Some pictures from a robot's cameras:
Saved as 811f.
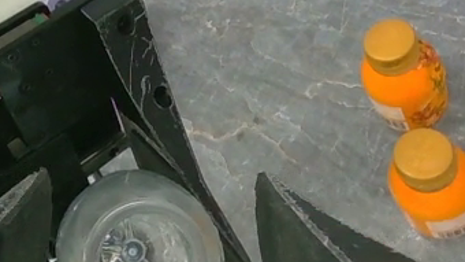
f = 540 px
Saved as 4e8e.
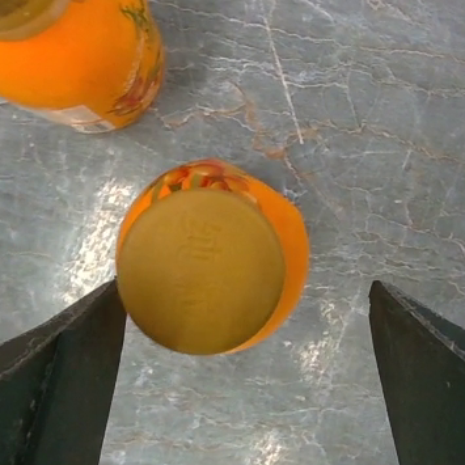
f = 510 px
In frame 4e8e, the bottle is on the left.
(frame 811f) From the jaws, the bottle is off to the right as seen in the photo.
